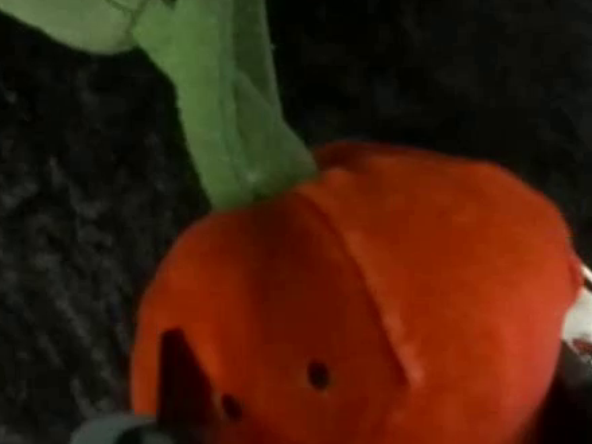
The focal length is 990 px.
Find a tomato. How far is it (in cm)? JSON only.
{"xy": [366, 296], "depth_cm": 13.3}
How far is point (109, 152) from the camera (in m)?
0.210
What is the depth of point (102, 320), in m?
0.214
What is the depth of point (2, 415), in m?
0.220
